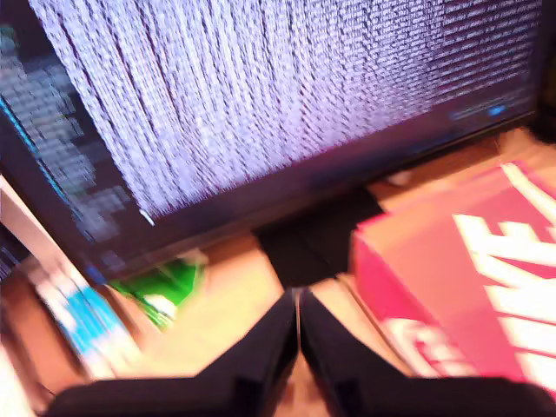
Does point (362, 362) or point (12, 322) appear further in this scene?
point (12, 322)

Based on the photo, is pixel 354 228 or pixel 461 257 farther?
pixel 354 228

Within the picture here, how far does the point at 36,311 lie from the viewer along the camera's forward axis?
1.501 feet

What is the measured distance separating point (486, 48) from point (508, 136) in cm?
29.9

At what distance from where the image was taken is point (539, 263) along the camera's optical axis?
0.37m

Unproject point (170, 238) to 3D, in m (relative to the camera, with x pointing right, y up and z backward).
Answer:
(-0.118, -0.022, -0.395)

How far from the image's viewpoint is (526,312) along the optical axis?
1.110 feet

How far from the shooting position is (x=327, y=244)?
535 millimetres

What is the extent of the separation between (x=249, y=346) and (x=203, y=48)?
0.860 feet

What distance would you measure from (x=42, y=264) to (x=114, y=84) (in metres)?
0.32

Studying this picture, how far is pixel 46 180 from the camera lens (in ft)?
1.01

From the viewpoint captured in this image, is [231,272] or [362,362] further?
[231,272]

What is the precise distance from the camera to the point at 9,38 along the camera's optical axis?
243 mm

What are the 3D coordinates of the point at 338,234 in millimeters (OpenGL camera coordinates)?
(70, -24, -545)

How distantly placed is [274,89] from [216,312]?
0.942 feet

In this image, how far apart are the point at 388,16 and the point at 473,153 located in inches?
14.51

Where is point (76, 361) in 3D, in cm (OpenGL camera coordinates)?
(-23.2, -16.0, -43.4)

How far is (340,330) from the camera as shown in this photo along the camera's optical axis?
0.327 feet

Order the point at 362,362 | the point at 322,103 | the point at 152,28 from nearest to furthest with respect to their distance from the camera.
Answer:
the point at 362,362
the point at 152,28
the point at 322,103

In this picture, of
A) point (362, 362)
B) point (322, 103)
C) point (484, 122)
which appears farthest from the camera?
point (484, 122)

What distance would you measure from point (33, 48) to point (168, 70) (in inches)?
3.37

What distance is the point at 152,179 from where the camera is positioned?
0.35m

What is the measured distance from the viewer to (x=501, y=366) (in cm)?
31.2
